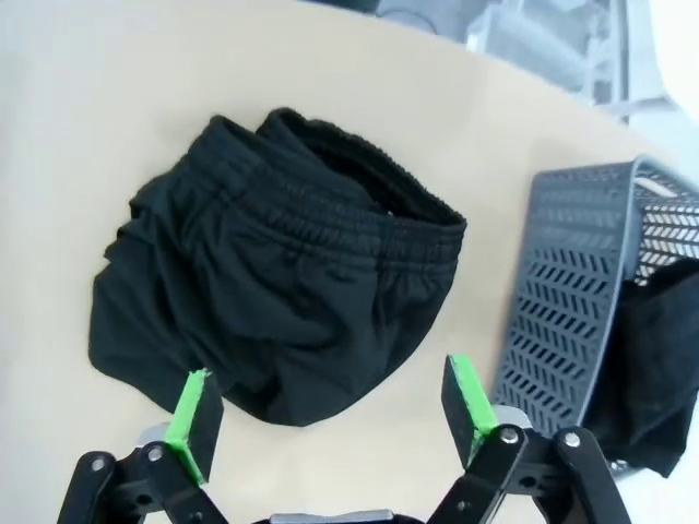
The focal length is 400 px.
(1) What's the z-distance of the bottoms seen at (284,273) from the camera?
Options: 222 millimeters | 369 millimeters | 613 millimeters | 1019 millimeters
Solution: 222 millimeters
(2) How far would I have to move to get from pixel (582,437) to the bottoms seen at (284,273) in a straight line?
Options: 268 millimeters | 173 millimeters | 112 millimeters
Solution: 173 millimeters
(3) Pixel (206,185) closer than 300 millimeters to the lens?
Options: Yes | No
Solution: Yes
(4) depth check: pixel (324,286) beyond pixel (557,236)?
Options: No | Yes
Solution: No
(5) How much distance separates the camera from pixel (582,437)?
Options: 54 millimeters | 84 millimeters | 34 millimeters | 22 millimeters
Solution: 84 millimeters
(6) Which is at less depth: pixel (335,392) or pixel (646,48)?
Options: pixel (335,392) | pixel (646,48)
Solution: pixel (335,392)
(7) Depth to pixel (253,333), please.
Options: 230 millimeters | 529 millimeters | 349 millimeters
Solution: 230 millimeters
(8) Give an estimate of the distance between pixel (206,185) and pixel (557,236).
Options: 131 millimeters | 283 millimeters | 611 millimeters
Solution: 283 millimeters
